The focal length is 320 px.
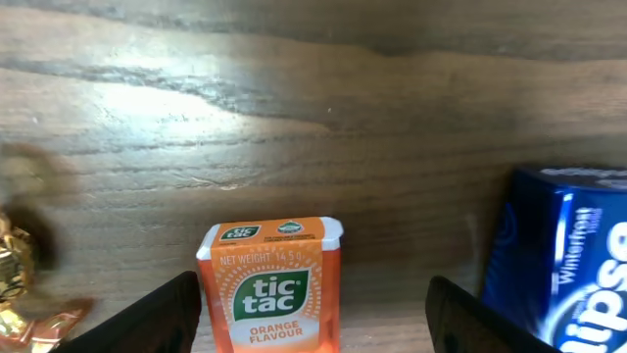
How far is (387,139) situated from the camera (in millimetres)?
95

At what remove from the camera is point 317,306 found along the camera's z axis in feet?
0.29

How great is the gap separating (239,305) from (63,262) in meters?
0.06

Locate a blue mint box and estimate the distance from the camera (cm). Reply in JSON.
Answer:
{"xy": [558, 256], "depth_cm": 8.0}

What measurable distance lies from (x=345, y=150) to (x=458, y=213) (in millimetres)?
44

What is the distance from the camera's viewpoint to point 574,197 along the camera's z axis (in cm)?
7.7

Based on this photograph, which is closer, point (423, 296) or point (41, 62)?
point (41, 62)

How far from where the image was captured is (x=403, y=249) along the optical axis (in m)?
0.11

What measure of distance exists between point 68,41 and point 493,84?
116 millimetres

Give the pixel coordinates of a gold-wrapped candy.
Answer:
[15, 275]

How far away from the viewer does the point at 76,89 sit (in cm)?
8.3

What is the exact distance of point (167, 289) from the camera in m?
0.09

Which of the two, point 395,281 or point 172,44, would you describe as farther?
point 395,281

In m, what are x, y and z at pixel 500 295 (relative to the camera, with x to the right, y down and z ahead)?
(0.061, 0.037, 0.099)

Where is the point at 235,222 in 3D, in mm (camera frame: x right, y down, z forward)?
(-22, 14, 97)

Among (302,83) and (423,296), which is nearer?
(302,83)

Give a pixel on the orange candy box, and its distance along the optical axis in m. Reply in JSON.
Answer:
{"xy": [269, 285], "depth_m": 0.084}

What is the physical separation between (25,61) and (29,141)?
0.068 ft

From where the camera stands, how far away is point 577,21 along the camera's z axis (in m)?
0.09

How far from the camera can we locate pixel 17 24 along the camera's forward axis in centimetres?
7.7
